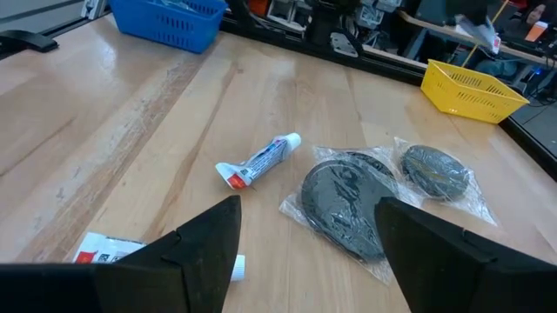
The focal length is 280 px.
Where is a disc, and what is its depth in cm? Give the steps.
Position in the image: (436, 172)
Edges: (408, 150), (462, 193)
Size in pixels = sqrt((462 - 408)^2 + (193 - 150)^2) = 69 px
True size: about 7.7 cm
Depth = focal length * true size / size in pixels = 280 * 7.7 / 69 = 31.2 cm
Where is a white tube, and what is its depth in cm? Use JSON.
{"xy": [238, 174], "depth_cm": 23.8}
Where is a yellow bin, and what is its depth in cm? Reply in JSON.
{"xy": [466, 92], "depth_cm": 47.4}
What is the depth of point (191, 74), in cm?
38.3
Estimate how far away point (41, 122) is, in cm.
24.9
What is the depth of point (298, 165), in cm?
29.4
